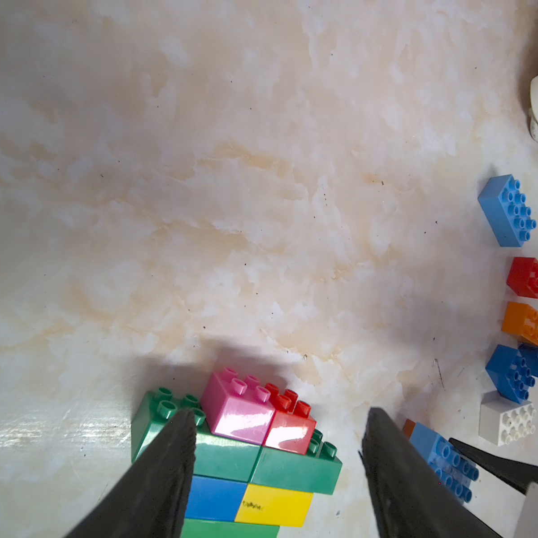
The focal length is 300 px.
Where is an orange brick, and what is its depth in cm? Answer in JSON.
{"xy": [525, 323], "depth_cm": 31.3}
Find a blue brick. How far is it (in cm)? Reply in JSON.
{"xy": [501, 197], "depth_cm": 28.5}
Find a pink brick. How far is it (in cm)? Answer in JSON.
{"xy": [238, 410], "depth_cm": 15.8}
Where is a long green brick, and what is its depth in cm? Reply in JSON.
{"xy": [226, 458], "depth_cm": 15.5}
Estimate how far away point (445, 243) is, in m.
0.277
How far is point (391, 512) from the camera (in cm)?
7.7
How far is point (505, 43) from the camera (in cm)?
30.9
